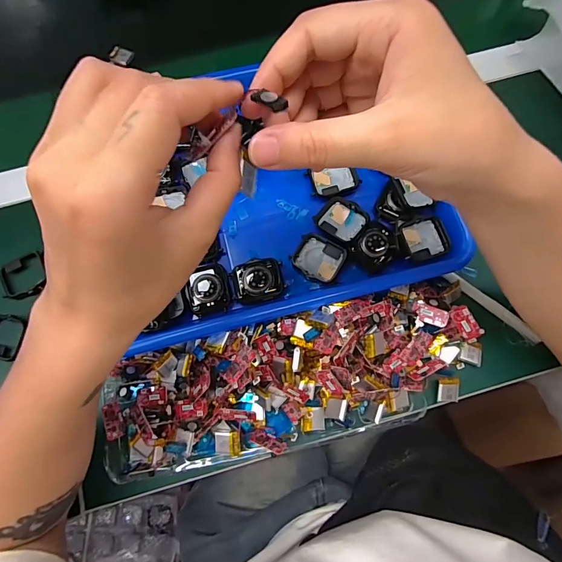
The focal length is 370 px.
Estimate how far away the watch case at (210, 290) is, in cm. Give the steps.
Edge pixels: (201, 266), (214, 313)
Actual size ≈ 4.3 cm
Size in the image = √((214 − 201)² + (313 − 266)²) = 49 px
Distance from the camera = focal length × actual size ÷ size in the image = 370 × 4.3 ÷ 49 = 32.5 cm
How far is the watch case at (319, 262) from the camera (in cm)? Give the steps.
Edge pixels: (296, 250), (339, 272)
Actual size ≈ 4.3 cm
Size in the image = √((339 − 296)² + (272 − 250)²) = 48 px
Distance from the camera = focal length × actual size ÷ size in the image = 370 × 4.3 ÷ 48 = 33.1 cm
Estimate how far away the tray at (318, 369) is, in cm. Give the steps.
Edge pixels: (105, 431), (485, 331)
Actual size ≈ 31.5 cm
Size in the image = √((485 − 105)² + (431 − 331)²) = 393 px
Distance from the camera = focal length × actual size ÷ size in the image = 370 × 31.5 ÷ 393 = 29.7 cm
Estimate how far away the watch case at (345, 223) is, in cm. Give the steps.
Edge pixels: (325, 205), (358, 234)
Actual size ≈ 4.0 cm
Size in the image = √((358 − 325)² + (234 − 205)²) = 44 px
Distance from the camera = focal length × actual size ÷ size in the image = 370 × 4.0 ÷ 44 = 33.6 cm
